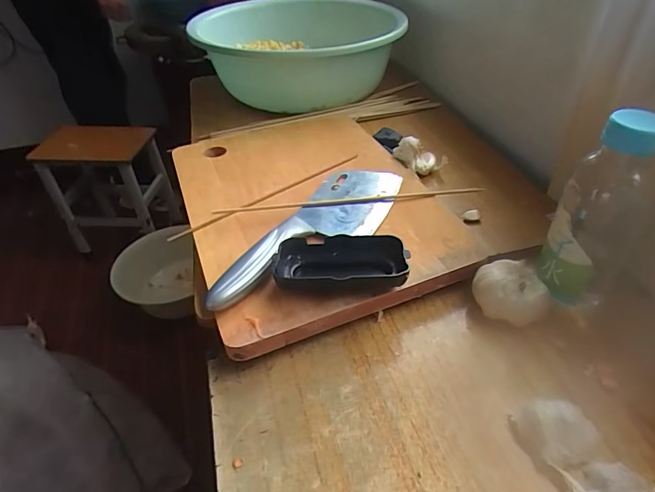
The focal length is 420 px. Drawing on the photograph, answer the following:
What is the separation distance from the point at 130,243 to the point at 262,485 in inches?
41.31

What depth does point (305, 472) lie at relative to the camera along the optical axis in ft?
0.902

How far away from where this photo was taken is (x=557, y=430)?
26.5 centimetres

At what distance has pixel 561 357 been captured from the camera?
1.044ft

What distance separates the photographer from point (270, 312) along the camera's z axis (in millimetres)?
334

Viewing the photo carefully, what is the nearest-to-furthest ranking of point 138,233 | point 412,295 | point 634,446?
point 634,446
point 412,295
point 138,233

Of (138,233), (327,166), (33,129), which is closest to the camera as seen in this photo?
(327,166)

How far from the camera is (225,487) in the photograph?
10.67 inches

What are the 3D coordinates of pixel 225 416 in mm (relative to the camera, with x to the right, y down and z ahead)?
(-70, 119, 306)

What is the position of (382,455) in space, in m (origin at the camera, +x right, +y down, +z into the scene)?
(0.037, 0.138, 0.279)

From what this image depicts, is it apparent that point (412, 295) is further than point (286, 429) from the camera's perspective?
Yes

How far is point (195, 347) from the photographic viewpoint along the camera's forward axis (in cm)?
99.6

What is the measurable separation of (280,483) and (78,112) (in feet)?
3.175

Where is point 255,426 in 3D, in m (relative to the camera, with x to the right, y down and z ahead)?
(-0.049, 0.124, 0.300)

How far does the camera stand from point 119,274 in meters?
1.208

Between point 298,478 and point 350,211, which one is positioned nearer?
point 298,478

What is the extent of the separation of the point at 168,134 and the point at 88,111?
179 millimetres

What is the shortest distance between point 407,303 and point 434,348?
0.155ft

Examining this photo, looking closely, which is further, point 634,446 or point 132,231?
point 132,231

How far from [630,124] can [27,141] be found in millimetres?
1207

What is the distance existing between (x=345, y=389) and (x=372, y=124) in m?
0.365

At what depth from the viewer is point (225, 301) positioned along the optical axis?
328mm

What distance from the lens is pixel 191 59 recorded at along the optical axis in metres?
0.874
